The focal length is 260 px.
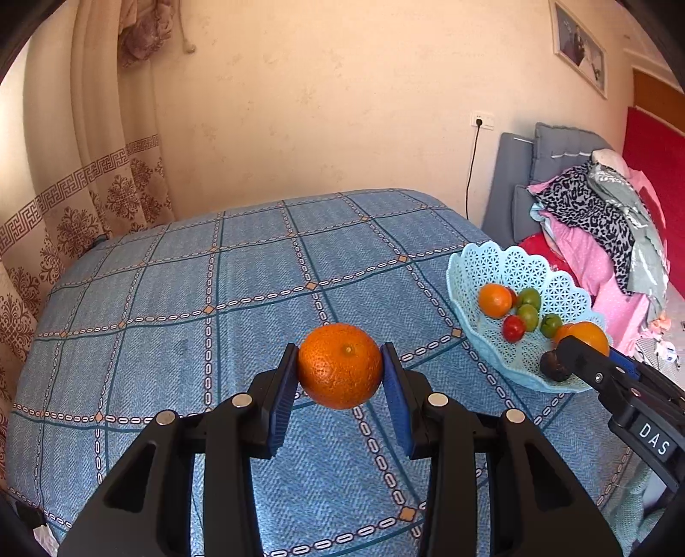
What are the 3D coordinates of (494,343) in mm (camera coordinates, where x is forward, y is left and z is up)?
(233, -159, -62)

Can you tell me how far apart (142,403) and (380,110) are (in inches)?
47.66

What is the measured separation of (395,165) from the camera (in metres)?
1.13

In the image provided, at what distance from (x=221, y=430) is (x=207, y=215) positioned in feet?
1.69

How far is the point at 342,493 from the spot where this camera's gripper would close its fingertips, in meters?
0.12

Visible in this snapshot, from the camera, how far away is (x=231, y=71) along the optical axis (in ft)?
2.30

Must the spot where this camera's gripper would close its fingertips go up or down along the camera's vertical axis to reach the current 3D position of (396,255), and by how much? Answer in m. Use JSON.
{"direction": "up", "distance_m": 0.072}

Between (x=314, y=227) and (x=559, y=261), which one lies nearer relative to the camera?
(x=314, y=227)

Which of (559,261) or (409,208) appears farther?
(559,261)

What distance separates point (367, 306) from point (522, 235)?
4.566ft

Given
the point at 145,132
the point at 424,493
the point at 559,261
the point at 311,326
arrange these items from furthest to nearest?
the point at 559,261, the point at 145,132, the point at 311,326, the point at 424,493

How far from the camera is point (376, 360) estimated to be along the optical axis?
0.357 feet

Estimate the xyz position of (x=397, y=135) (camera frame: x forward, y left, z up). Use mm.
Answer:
(1040, -264, 668)

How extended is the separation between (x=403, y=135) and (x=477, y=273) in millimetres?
1014

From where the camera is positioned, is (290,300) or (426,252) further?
(426,252)

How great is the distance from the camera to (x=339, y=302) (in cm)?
29.4

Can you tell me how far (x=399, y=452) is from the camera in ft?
0.56

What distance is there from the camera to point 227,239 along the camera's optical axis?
1.300 feet

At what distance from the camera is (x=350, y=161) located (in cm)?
106.9

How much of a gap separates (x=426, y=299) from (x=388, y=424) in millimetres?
156

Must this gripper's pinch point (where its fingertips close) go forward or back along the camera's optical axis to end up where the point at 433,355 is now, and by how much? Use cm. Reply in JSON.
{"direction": "forward", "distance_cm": 10.6}

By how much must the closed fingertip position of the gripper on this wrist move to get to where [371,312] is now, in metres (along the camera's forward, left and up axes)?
(0.150, -0.035, 0.003)

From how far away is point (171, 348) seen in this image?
0.770 feet

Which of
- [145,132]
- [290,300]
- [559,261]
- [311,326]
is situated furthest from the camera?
[559,261]

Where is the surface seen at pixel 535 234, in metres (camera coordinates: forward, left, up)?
(1.149, -1.083, 0.271)

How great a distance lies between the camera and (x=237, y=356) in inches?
9.24

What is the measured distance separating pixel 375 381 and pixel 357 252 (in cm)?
26.8
